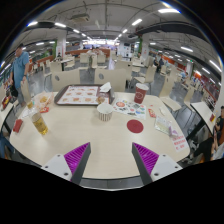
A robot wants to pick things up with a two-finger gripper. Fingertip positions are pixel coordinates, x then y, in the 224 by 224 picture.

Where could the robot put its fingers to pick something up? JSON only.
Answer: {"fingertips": [[168, 135], [178, 138]]}

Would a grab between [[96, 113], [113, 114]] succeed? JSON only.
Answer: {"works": true}

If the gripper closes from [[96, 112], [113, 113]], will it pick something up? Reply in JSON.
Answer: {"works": true}

